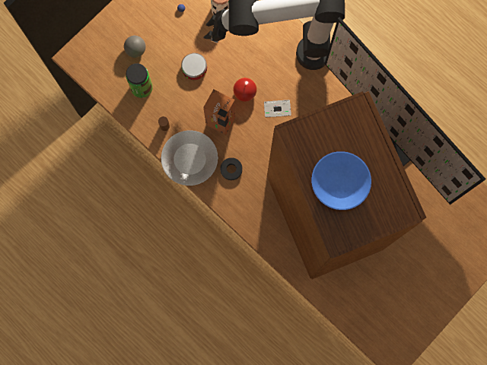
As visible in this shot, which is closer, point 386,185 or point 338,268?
point 386,185

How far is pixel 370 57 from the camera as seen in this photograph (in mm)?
2309

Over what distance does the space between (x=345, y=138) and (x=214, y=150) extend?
0.68 m

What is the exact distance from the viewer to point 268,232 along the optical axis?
2.67 m

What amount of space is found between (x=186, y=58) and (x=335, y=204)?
3.012ft

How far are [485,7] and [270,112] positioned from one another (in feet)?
5.05

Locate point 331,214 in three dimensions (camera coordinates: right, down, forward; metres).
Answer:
(0.219, 0.079, 2.085)

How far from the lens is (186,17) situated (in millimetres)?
2816

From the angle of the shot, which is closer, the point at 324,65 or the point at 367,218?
the point at 367,218

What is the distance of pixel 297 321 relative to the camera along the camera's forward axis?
11.458 feet

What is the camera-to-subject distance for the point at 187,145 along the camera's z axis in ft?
8.93

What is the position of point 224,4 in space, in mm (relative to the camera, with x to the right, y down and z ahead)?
(-60, -575, 2711)

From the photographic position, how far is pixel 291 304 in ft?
11.50

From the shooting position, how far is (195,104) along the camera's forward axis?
9.039 feet

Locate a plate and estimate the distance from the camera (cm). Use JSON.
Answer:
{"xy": [189, 157], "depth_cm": 271.5}

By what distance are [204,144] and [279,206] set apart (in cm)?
31.7

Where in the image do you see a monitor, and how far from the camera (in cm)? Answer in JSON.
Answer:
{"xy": [402, 116], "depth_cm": 241.4}

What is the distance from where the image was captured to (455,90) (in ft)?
12.13

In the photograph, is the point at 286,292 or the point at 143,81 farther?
the point at 286,292
